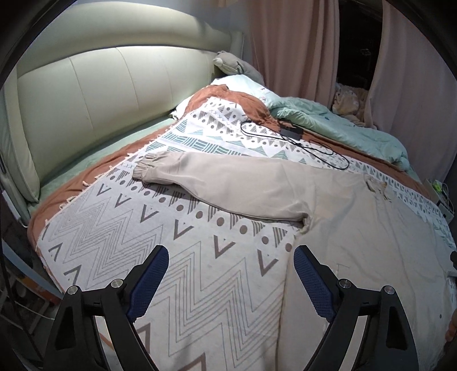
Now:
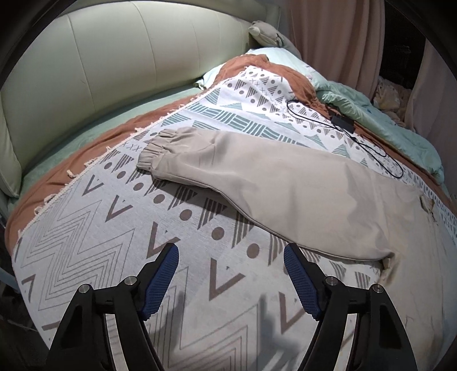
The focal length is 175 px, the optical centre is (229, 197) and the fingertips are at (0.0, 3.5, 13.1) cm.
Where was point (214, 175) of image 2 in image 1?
[178, 177]
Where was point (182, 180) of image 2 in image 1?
[160, 181]
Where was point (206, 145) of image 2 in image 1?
[175, 161]
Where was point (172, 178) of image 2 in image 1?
[154, 180]
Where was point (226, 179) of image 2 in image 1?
[184, 179]
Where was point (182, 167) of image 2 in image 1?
[160, 173]
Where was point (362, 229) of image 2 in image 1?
[282, 202]
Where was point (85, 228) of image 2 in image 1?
[101, 212]
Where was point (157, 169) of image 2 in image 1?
[145, 176]
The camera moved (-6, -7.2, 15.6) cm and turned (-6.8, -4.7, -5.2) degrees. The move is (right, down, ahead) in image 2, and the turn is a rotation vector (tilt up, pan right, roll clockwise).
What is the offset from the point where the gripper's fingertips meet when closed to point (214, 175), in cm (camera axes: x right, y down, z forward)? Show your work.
Same point in image 1: (178, 177)
Lens distortion: too large to triangulate
Depth by eye ≈ 22.1 cm
Right of the camera ≈ -2.0 cm
Down from the camera ≈ -2.9 cm
From the fingertips = (right, down, depth) − fingertips = (-2.0, -2.9, 22.1) − (0.0, 3.5, 13.1) = (-2.0, -6.4, 9.0) cm
If I closed now, would that point be between the fingertips? no
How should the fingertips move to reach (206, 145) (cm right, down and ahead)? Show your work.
Same point in image 1: (175, 161)
Lens distortion: too large to triangulate
Depth by eye ≈ 29.3 cm
Right of the camera ≈ -4.0 cm
Down from the camera ≈ -9.2 cm
From the fingertips = (right, down, depth) − fingertips = (-4.0, -9.2, 29.3) − (0.0, 3.5, 13.1) = (-4.0, -12.7, 16.2) cm
If I closed now, would that point be between the fingertips? no
